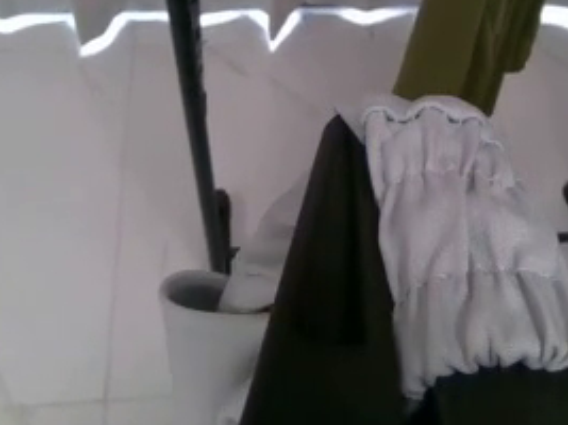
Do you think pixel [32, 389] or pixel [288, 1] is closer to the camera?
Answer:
Pixel [32, 389]
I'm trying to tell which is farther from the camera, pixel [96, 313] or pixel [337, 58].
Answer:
Pixel [337, 58]
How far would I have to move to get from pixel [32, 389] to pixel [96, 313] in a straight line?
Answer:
0.15 m
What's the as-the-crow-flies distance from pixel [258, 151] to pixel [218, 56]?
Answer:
0.27 m
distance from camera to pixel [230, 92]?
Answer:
1.45 m
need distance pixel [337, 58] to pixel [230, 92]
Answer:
0.25 m
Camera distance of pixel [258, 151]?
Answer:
1.38 m
